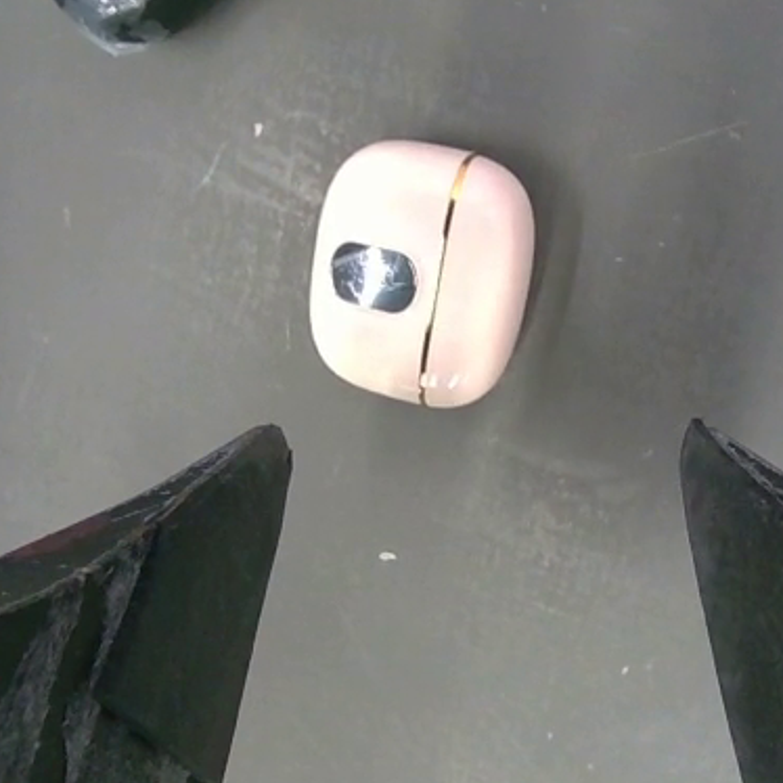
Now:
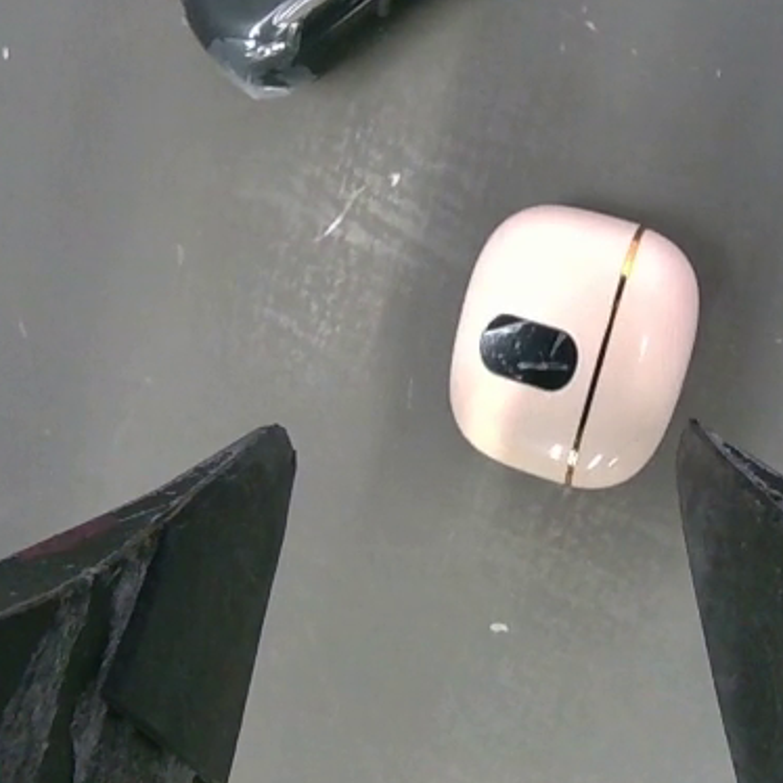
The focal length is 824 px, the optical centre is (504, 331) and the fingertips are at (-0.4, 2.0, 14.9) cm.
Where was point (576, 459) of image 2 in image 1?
[428, 380]
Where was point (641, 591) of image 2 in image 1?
[514, 511]
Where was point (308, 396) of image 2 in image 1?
[196, 345]
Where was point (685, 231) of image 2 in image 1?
[521, 158]
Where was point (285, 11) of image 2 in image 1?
out of view
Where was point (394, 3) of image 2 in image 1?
out of view
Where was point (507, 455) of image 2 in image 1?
[365, 380]
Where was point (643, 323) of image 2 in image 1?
[476, 243]
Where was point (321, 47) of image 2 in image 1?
[169, 1]
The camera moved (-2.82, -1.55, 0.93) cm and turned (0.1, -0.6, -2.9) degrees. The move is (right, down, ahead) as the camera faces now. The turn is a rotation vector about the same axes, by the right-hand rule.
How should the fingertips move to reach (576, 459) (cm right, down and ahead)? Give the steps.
Match in image 1: (428, 380)
Lens distortion: small
Without the rotation = (428, 380) rotated by (-0.1, 0.6, 2.9) degrees = (434, 378)
Parallax in x = 434 − 576 = -142 px
Pixels from centre = 434 − 504 = -70 px
Depth = (focal length × move right − pixels from centre × move ahead) ÷ parallax = (824 × (-2.82) − (-70) × 0.93) ÷ (-142) = (-2323.68 − (-65.1)) ÷ (-142) = -2258.58 ÷ (-142) = 15.9 cm
Right of the camera = (x − centre x) × depth ÷ focal length = (576 − 504) × 15.9 ÷ 824 = 1.4 cm
Down from the camera = (y − centre y) × depth ÷ focal length = (459 − 331) × 15.9 ÷ 824 = 2.5 cm
From the fingertips = (right, down, depth) − fingertips = (1.4, 2.5, 15.9) − (-0.4, 2.0, 14.9) = (1.8, 0.5, 1.0) cm
Between the fingers? yes
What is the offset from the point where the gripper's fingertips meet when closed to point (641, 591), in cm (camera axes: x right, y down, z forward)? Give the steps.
Match in image 1: (514, 511)
Lens distortion: small
Without the rotation = (514, 511) rotated by (-0.1, 0.6, 2.9) degrees = (513, 513)
Parallax in x = 513 − 641 = -128 px
Pixels from centre = 513 − 504 = 9 px
Depth = (focal length × move right − pixels from centre × move ahead) ÷ parallax = (824 × (-2.82) − 9 × 0.93) ÷ (-128) = (-2323.68 − 8.37) ÷ (-128) = -2332.05 ÷ (-128) = 18.2 cm
Right of the camera = (x − centre x) × depth ÷ focal length = (641 − 504) × 18.2 ÷ 824 = 3.0 cm
Down from the camera = (y − centre y) × depth ÷ focal length = (591 − 331) × 18.2 ÷ 824 = 5.7 cm
From the fingertips = (right, down, depth) − fingertips = (3.0, 5.7, 18.2) − (-0.4, 2.0, 14.9) = (3.4, 3.7, 3.3) cm
Between the fingers? no
